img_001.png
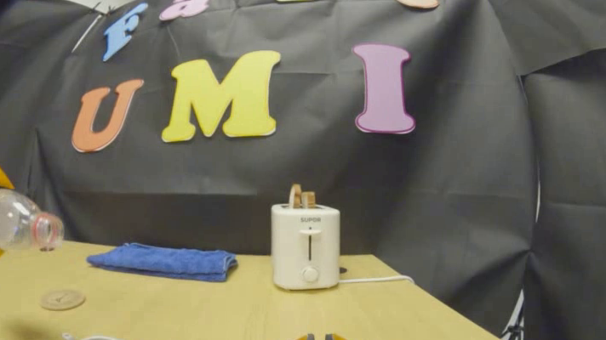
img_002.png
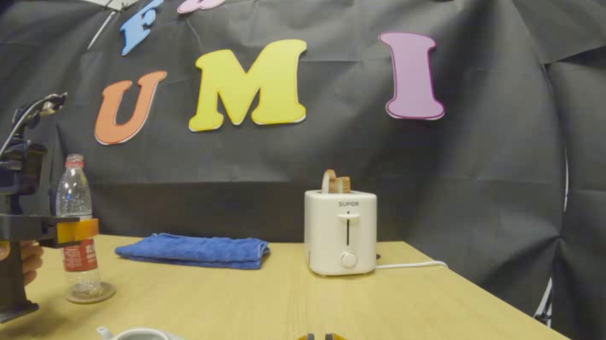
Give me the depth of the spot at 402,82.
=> about 71.5 centimeters
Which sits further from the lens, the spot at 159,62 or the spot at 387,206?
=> the spot at 159,62
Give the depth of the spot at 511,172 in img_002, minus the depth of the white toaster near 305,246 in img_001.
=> 11.5 centimeters
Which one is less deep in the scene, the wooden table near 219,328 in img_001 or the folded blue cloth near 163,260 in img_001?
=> the wooden table
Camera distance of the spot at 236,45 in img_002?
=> about 82.4 centimeters
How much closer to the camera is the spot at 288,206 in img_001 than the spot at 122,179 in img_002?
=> 13.4 centimeters
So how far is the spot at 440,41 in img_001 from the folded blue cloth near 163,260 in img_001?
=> about 103.0 centimeters
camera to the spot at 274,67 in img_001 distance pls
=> about 79.4 centimeters
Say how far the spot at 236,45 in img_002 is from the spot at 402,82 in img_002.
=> about 52.4 centimeters
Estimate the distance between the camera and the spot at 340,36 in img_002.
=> about 76.9 centimeters
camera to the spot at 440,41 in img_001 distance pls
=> about 72.8 centimeters
